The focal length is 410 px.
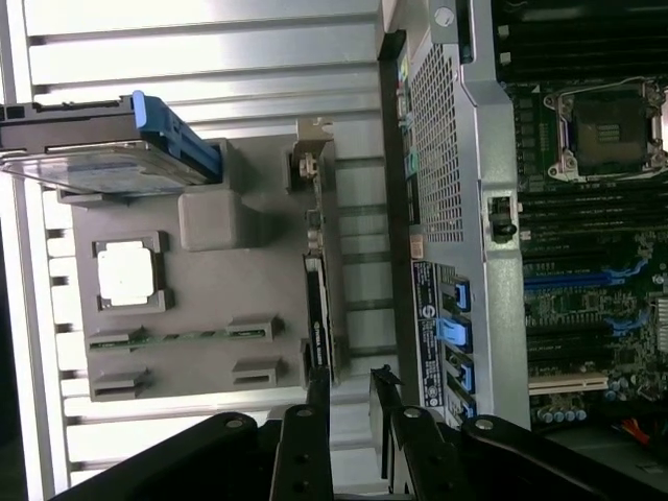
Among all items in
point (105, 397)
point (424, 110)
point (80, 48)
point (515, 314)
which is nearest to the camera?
point (515, 314)

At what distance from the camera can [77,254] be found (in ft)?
1.096

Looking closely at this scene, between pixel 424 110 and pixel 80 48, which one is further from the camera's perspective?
pixel 80 48

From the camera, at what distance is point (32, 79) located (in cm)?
33.9

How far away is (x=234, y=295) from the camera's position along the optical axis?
0.339 metres

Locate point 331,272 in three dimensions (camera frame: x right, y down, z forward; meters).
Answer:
(-0.001, 0.015, 0.340)

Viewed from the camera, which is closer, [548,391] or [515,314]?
[515,314]

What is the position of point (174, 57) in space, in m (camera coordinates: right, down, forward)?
(-0.132, -0.165, 0.339)

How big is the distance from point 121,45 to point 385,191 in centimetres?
25.2

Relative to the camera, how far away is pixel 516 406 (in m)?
0.178

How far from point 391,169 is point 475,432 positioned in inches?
10.05

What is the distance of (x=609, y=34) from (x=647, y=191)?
0.419 ft

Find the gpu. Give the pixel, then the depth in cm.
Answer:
(316, 304), 26.4 cm

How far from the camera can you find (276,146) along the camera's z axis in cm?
33.7

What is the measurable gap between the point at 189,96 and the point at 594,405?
417mm

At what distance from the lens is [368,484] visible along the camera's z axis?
351mm

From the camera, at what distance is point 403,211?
328 mm

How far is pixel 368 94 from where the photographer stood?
341 mm

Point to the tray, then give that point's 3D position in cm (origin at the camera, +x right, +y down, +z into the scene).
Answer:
(231,283), at (-8.4, 2.3, 33.9)
